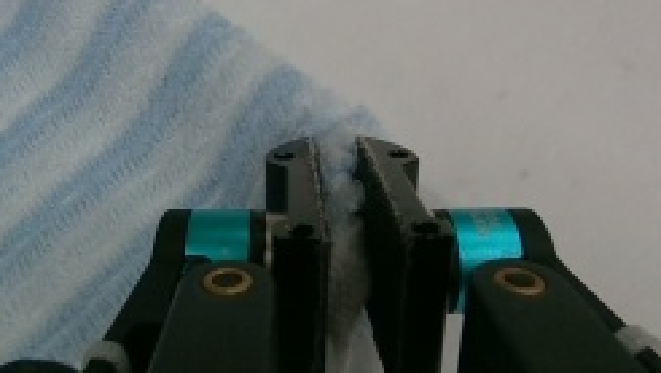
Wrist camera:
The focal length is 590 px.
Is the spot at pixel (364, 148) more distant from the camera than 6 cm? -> yes
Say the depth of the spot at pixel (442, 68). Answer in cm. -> Somewhere near 13.3 cm.
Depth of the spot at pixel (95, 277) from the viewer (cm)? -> I'd say 9.1 cm.
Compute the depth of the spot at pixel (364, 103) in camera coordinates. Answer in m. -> Somewhere near 0.126 m.
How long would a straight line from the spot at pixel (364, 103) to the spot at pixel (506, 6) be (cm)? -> Best guess: 4.5 cm.
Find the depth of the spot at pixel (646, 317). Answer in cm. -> 11.3 cm.
